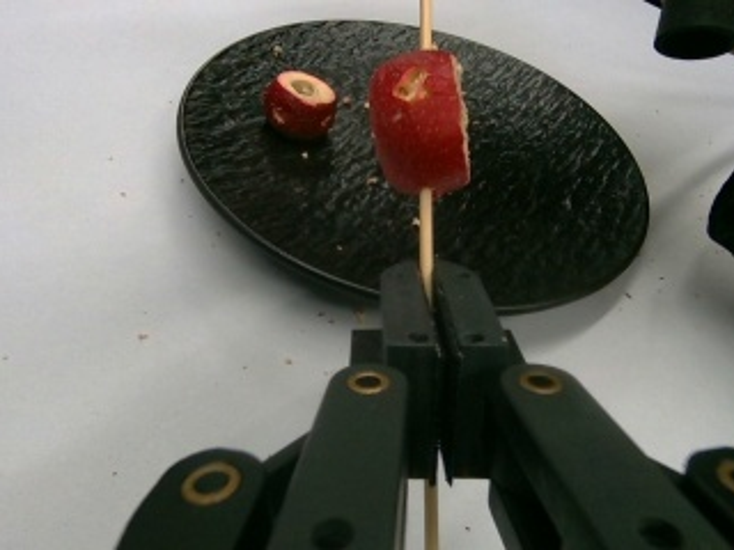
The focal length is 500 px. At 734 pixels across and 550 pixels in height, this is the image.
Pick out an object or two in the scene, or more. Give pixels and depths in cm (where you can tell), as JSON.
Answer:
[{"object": "black plate", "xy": [553, 182], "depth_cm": 23.1}, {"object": "thin wooden skewer", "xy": [423, 234]}]

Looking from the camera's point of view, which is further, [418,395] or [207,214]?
[207,214]

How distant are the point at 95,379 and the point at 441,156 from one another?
124 mm

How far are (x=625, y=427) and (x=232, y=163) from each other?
6.70 inches

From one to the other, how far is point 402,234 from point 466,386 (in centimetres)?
12.2

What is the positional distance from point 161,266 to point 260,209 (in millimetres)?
41

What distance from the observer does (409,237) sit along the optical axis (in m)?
0.192

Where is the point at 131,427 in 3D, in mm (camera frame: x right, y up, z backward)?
(-66, -43, -140)

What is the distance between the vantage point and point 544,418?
62mm

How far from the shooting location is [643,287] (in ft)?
0.696

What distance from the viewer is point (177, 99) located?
246mm

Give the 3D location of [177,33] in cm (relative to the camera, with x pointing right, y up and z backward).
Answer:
(-10.9, 14.0, -28.7)

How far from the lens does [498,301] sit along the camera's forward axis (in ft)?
0.535

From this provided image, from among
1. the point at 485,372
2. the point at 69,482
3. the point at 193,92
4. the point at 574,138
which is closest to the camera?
the point at 485,372

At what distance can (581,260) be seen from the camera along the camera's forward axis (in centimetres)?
18.8

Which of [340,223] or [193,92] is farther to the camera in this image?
[193,92]

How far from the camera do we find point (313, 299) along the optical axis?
17.9 centimetres

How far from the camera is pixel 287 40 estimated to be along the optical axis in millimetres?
261
